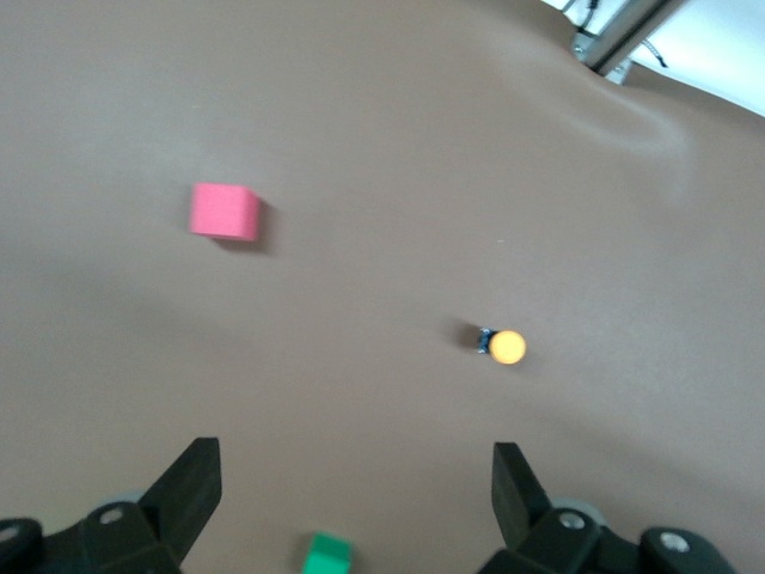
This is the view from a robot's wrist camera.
- Is the pink cube found on the right side of the jaws from the camera's view? Return a boolean.
= False
- Give the along-axis distance from the fingertip plane to the pink cube. [m] Just the number.
= 0.39
- Per the end effector's camera, does it need to go up or down to point at the pink cube?
= up
